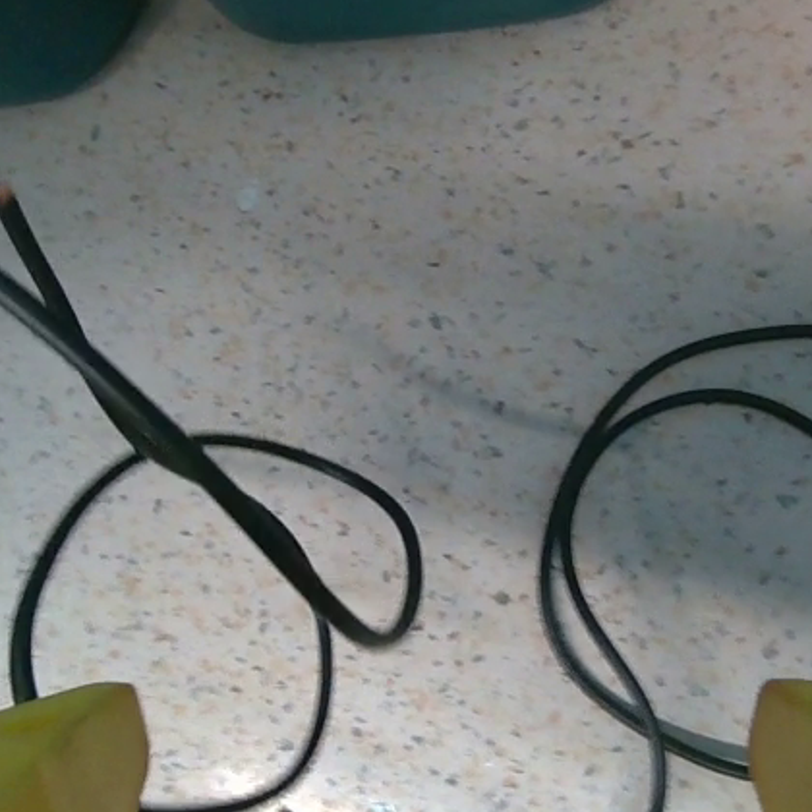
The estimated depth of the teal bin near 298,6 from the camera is 7.7 in.
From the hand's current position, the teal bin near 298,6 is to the left.
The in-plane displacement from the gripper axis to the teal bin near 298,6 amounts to 1.5 in to the left and 3.4 in up.
